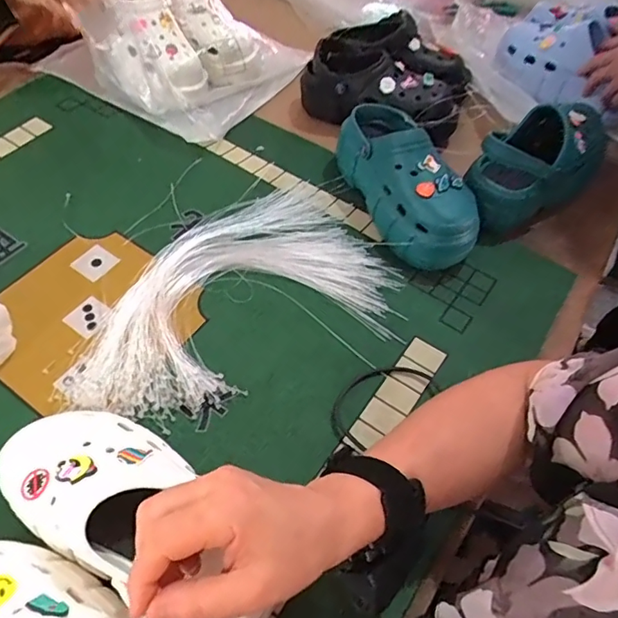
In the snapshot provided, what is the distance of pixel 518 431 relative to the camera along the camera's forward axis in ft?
1.252

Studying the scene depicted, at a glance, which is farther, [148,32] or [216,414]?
[148,32]

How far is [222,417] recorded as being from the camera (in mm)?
509

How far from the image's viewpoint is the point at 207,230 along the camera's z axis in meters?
0.627

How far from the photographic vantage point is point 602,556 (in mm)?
270

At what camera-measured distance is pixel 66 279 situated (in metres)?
0.604

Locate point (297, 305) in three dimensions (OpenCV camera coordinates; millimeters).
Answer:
(-14, -4, 578)

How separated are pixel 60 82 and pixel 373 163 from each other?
527 mm

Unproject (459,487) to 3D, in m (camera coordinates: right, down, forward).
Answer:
(0.113, 0.134, 0.379)

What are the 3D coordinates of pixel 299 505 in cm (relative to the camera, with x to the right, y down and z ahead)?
(-0.5, 11.3, 29.2)

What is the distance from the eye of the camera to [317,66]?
29.25 inches

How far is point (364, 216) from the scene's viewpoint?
2.230 ft

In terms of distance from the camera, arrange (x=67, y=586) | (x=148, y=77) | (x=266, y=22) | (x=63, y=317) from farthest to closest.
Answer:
(x=266, y=22), (x=148, y=77), (x=63, y=317), (x=67, y=586)

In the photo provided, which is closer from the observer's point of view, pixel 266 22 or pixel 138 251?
pixel 138 251

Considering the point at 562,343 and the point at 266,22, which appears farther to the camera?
the point at 266,22

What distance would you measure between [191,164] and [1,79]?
348mm

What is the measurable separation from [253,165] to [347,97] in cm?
17.2

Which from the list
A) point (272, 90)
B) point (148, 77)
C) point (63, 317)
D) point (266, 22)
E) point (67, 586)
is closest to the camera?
point (67, 586)

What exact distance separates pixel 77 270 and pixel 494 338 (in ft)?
1.673

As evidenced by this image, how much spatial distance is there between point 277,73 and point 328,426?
2.072ft

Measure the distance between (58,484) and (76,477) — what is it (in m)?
0.013

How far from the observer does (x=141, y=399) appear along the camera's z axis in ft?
1.649

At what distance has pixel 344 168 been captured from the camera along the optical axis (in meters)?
0.713
